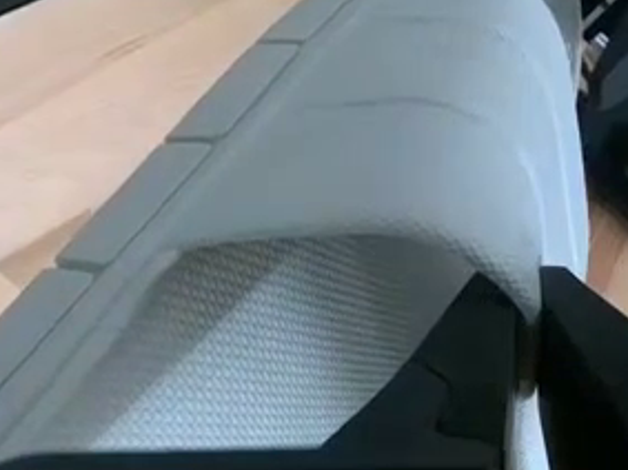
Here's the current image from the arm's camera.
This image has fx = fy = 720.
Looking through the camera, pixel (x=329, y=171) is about eleven centimetres away.
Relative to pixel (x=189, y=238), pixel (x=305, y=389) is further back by three centimetres.
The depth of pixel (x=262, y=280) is thirteen centimetres.
